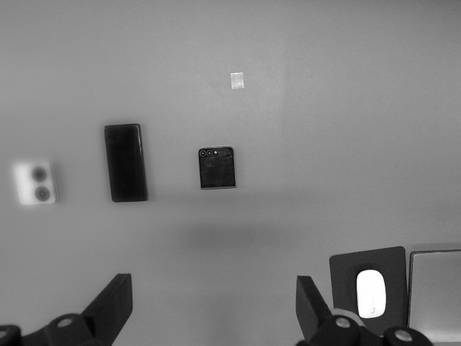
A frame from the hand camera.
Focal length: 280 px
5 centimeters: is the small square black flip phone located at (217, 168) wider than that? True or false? True.
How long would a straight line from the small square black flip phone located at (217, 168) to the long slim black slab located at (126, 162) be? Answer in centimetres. ~18.4 centimeters.
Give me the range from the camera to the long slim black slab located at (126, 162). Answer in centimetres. ~56.4 centimeters.
